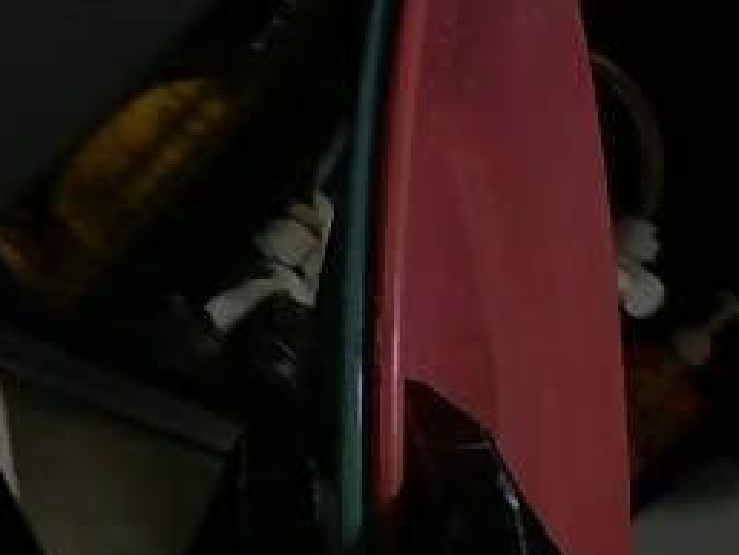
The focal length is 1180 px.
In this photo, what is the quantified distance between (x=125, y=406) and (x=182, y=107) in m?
0.18

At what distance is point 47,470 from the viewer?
21.86 inches

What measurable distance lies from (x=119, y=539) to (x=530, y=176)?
0.43m

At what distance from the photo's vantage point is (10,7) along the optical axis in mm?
373

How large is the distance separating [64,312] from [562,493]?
39.9 centimetres

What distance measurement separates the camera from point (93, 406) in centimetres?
58.9

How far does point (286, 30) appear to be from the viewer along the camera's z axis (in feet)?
1.71

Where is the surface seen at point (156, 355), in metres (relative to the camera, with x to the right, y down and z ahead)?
(-0.121, 0.044, 0.655)

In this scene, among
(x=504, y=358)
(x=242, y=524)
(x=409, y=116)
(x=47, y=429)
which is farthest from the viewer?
(x=47, y=429)

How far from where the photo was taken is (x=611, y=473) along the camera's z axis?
0.26 meters

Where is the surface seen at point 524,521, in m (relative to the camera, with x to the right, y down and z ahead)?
(0.011, 0.018, 0.085)

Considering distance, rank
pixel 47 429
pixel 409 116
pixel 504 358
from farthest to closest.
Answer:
pixel 47 429
pixel 504 358
pixel 409 116

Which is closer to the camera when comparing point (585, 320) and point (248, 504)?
point (248, 504)

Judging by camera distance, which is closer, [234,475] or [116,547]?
[234,475]

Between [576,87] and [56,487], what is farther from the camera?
[56,487]

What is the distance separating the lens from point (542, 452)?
23.7 centimetres

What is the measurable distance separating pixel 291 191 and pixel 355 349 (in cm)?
57.0

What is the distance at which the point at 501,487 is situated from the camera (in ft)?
0.29

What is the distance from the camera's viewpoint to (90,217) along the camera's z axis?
0.54m

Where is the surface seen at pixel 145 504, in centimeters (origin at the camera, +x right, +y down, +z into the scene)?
(-12.3, 12.4, 62.7)

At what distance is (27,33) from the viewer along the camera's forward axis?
379 mm

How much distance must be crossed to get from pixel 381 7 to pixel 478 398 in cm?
11.3

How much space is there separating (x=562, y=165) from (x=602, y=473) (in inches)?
2.65
